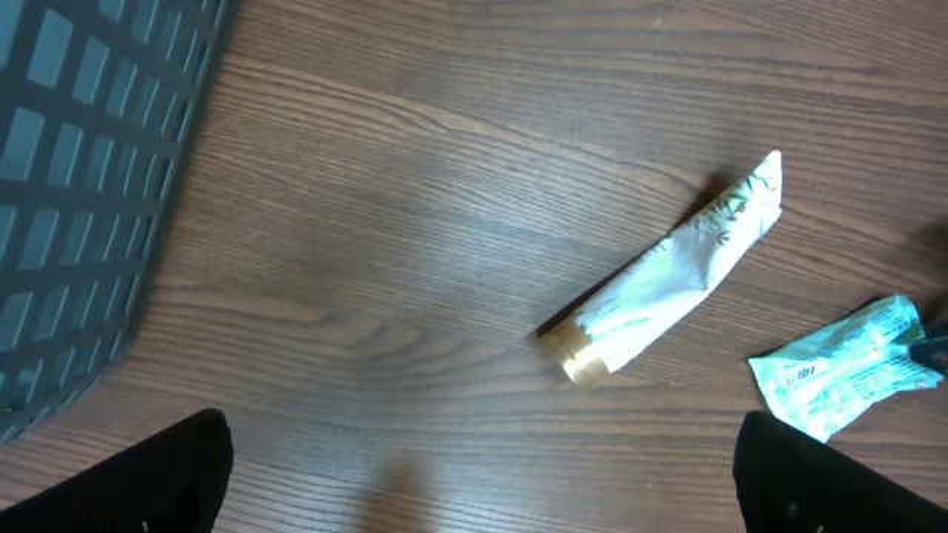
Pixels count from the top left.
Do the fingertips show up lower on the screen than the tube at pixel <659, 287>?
Yes
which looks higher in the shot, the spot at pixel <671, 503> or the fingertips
The fingertips
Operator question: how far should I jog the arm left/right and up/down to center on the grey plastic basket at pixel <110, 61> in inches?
6.5 inches to the left, 2.4 inches up
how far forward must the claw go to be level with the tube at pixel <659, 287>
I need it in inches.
Approximately 8.9 inches
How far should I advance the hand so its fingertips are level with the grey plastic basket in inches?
Approximately 6.4 inches
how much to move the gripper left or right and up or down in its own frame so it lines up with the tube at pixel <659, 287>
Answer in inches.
5.1 inches to the right, 3.5 inches down
